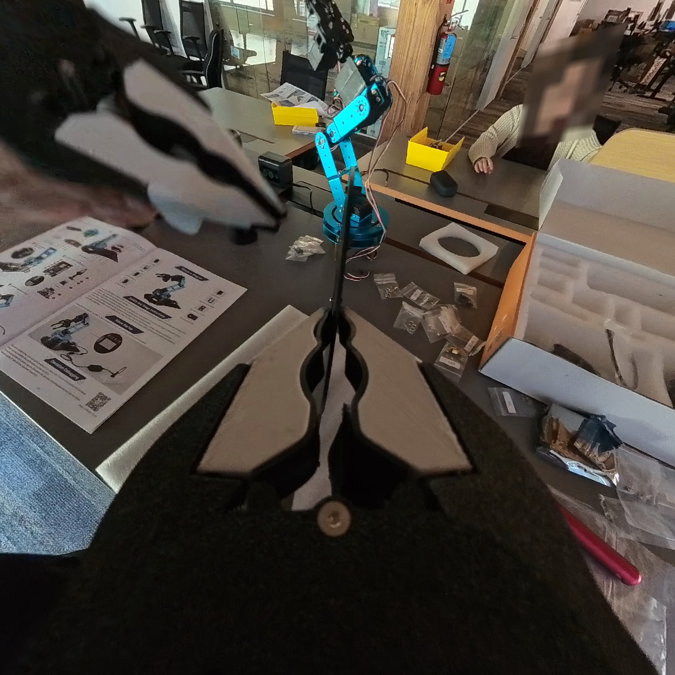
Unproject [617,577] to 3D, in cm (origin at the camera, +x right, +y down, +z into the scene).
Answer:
(27.7, 23.8, 28.0)

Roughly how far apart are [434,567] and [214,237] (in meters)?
0.635

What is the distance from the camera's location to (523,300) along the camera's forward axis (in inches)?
15.76

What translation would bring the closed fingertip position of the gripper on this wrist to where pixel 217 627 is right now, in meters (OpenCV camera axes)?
(-0.016, 0.056, -0.112)

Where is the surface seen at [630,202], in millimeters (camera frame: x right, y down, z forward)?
(653, -301, 631)

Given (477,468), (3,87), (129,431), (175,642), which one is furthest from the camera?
(129,431)

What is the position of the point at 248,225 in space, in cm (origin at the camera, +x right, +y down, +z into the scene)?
(-5.1, -6.4, 16.2)

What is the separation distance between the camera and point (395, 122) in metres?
2.302

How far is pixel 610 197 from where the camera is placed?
0.643m

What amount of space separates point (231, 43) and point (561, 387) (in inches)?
235.15

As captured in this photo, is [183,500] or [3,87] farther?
[3,87]

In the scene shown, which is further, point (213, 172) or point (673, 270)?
point (673, 270)

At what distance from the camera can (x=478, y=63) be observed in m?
3.735

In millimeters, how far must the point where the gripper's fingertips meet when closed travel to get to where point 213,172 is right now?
106

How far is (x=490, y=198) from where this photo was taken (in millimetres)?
1326

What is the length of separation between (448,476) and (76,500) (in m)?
1.714

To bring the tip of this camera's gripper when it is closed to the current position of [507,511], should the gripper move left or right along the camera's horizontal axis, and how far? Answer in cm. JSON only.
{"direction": "right", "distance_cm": 3.5}

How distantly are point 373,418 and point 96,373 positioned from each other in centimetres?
44.8

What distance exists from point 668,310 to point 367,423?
2.128 ft

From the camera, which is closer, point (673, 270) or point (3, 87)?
point (3, 87)

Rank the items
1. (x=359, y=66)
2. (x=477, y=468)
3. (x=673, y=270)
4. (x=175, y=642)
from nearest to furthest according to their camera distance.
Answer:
(x=175, y=642) < (x=477, y=468) < (x=359, y=66) < (x=673, y=270)

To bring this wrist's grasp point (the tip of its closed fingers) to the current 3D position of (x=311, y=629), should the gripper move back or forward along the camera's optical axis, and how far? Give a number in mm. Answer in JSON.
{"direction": "back", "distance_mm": 113}

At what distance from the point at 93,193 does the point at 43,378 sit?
0.345m

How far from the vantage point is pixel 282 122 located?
1832 millimetres

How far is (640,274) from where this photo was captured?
469mm

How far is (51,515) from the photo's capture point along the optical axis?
1148 millimetres

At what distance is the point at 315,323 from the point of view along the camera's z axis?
116 mm
